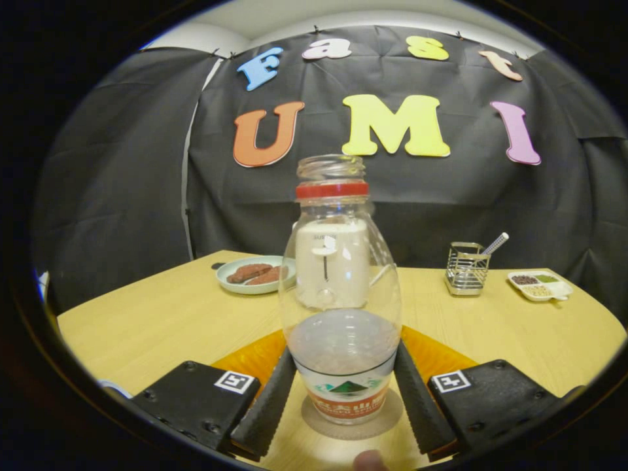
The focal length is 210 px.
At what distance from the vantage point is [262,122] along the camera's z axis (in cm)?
76.1

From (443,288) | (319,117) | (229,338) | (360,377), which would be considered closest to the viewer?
(360,377)

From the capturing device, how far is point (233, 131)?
0.82 metres

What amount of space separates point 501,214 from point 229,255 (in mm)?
932

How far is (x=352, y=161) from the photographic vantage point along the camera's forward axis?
0.09 meters

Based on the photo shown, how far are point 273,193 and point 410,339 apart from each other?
2.395ft

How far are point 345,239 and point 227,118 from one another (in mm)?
1079

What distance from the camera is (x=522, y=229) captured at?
0.44 m

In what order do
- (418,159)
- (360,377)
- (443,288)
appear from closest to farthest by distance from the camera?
(360,377)
(443,288)
(418,159)

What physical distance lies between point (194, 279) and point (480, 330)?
2.003 feet

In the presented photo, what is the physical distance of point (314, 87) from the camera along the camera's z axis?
25.80 inches

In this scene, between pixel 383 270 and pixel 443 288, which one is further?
pixel 443 288

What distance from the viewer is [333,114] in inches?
25.20

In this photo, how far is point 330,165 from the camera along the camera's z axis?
9.0 cm

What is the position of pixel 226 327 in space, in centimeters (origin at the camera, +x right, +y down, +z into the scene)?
(-13.7, 15.5, 27.8)

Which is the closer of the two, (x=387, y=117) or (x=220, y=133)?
(x=387, y=117)

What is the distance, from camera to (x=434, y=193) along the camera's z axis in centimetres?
54.9

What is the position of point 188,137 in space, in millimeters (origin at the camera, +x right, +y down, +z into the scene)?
(-716, -617, 908)

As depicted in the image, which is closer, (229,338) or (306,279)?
(306,279)

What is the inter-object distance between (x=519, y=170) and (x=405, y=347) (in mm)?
742

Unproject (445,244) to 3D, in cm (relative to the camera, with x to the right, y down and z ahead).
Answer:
(39.1, 3.0, 55.5)

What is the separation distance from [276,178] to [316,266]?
0.72m

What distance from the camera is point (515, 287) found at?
29.4 cm
